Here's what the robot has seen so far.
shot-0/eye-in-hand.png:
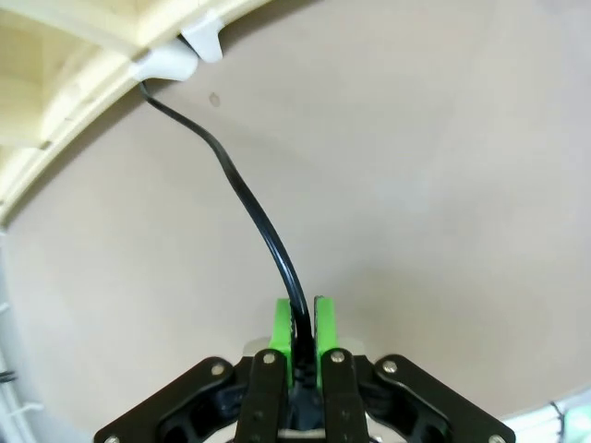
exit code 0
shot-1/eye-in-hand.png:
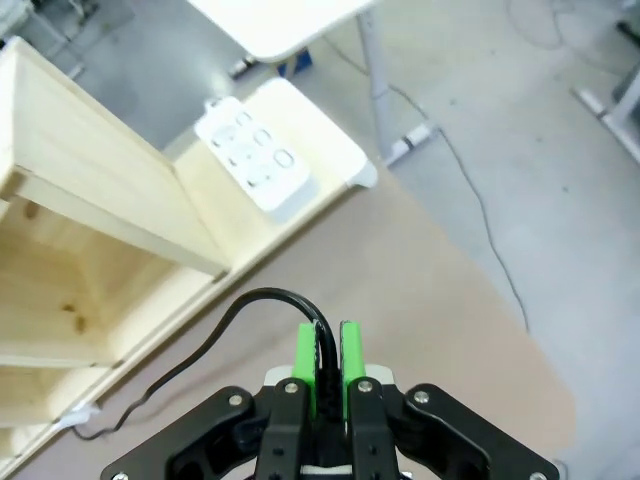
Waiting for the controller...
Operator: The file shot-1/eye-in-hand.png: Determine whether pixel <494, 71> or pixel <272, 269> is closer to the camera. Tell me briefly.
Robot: Pixel <272, 269>.
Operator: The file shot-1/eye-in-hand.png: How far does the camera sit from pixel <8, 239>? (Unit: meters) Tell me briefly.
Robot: I'd say 0.328 metres.
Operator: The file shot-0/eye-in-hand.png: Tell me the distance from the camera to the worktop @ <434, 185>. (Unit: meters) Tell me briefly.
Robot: That's 0.239 metres.
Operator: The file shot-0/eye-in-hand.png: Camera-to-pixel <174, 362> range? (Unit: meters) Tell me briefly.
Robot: 0.333 metres from the camera.
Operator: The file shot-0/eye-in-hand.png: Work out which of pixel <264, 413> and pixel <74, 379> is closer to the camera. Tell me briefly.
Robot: Pixel <264, 413> is closest.
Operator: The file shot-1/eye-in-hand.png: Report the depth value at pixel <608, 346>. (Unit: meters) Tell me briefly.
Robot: 1.048 metres or so.
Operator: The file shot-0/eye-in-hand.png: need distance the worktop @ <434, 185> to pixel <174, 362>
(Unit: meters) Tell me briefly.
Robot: They're about 0.315 metres apart.
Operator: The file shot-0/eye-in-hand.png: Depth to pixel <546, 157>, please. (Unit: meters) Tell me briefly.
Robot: Pixel <546, 157> sits about 0.206 metres away.
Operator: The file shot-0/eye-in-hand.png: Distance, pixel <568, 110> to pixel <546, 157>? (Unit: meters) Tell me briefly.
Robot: I get 0.050 metres.
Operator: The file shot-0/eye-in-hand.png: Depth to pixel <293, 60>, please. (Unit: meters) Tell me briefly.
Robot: That's 0.272 metres.
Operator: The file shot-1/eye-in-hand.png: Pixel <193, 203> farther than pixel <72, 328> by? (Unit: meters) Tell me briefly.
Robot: I'd say 0.097 metres.
